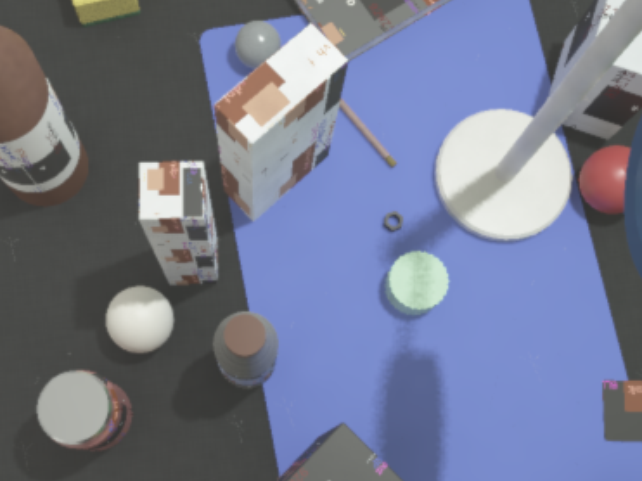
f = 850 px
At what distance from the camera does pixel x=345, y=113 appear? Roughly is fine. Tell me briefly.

Close to 32 inches.

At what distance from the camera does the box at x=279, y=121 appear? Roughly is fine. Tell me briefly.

Close to 24 inches.

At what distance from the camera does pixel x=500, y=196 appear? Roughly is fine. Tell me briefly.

Close to 31 inches.

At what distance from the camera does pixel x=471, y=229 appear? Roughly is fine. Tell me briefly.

Close to 31 inches.

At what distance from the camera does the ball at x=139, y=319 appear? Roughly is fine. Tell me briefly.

Close to 27 inches.

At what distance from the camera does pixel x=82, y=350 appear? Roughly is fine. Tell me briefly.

Close to 29 inches.

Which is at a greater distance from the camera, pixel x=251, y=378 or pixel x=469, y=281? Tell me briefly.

It's pixel x=469, y=281.

